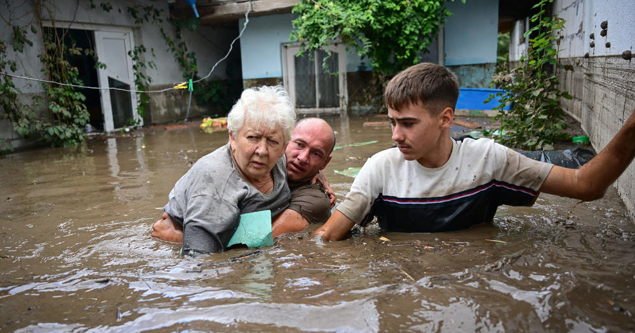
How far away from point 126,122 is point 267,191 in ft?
33.5

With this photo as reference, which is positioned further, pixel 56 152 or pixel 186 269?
pixel 56 152

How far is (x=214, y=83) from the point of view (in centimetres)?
1533

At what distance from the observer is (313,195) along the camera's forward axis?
340 centimetres

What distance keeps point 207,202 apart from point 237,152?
1.27 ft

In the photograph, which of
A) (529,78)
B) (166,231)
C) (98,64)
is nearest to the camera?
(166,231)

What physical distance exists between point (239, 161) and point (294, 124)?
43 cm

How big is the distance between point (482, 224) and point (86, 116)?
29.2 feet

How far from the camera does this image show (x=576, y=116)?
23.0ft

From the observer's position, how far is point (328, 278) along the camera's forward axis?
227cm

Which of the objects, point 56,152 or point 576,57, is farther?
point 56,152

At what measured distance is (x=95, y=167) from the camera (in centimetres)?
657

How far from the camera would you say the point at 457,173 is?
2.65 metres

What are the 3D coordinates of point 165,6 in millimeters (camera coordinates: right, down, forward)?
(-4246, -4444, 13195)

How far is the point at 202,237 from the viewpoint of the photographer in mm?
2757

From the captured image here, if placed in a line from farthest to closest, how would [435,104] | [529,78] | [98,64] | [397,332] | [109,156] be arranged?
[98,64]
[109,156]
[529,78]
[435,104]
[397,332]

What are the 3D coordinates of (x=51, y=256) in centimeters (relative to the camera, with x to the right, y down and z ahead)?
(-172, 58, 300)

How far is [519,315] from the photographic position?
173 centimetres

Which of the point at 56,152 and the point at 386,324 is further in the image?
the point at 56,152

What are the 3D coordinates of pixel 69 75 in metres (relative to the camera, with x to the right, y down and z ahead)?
(-5.09, -1.87, 9.62)

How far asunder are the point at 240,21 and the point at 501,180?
12.4 metres

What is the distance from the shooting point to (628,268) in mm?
2110

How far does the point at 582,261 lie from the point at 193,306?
175 centimetres
